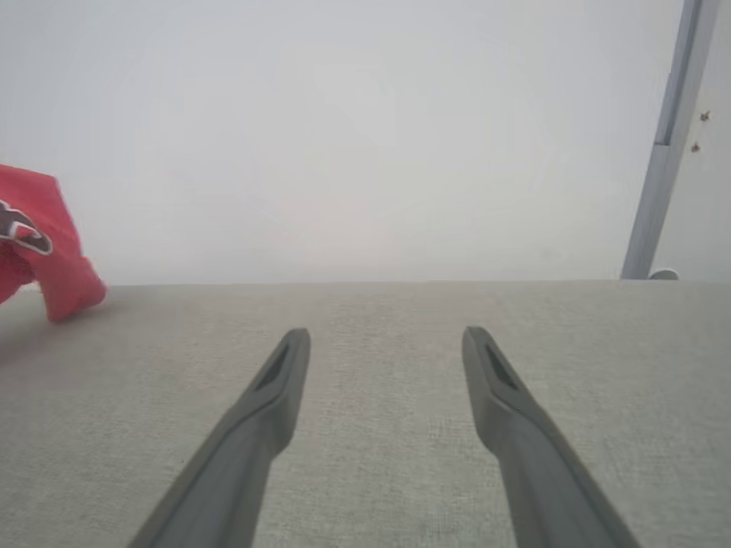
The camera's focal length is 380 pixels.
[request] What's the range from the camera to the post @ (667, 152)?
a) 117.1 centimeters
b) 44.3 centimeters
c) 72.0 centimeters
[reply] b
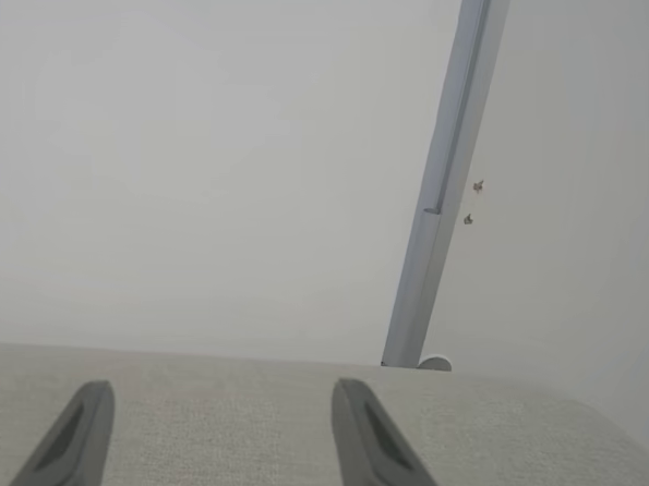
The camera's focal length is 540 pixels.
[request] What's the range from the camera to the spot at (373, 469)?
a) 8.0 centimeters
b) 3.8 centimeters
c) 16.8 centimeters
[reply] a
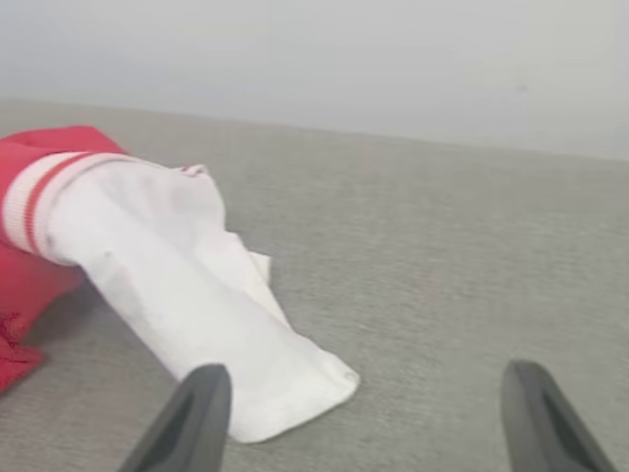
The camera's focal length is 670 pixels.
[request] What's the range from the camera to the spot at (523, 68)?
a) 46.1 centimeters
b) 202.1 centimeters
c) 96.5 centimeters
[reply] a
